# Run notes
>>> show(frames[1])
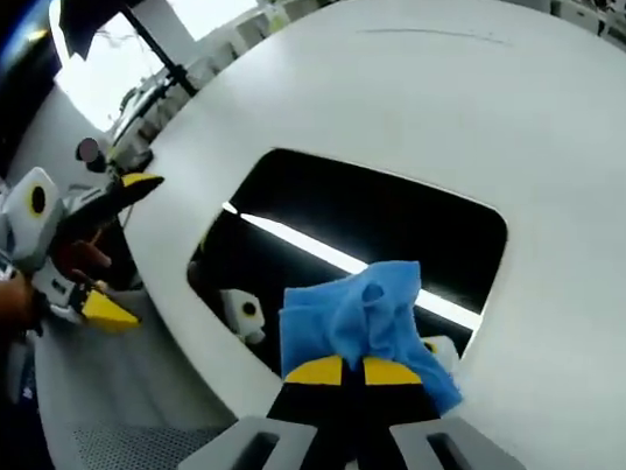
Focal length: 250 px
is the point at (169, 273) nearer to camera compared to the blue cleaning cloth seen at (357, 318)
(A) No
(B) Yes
A
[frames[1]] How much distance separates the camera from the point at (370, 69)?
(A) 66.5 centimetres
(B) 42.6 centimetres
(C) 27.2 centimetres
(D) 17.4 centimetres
C
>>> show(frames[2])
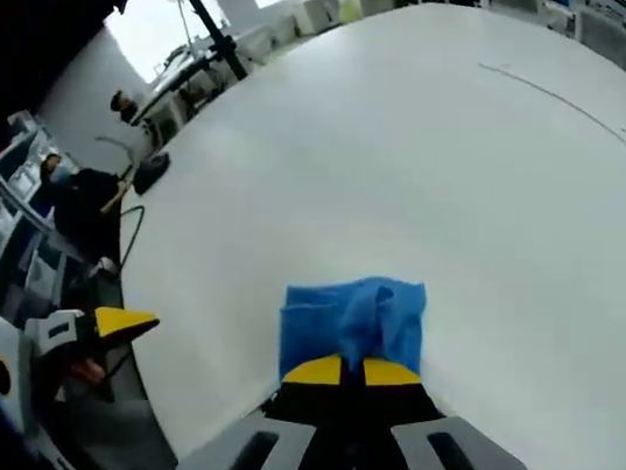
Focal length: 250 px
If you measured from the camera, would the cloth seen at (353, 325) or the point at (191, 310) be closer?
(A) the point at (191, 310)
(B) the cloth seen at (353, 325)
B
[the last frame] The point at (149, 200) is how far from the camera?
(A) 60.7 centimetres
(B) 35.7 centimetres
B
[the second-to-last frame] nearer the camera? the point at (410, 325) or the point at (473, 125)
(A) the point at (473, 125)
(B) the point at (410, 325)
B
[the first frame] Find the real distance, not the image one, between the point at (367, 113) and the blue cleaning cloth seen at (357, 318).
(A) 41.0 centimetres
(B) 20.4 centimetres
B
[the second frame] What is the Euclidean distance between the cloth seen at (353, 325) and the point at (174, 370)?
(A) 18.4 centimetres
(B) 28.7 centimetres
A
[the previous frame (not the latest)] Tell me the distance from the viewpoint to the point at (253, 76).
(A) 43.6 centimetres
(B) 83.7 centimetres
A
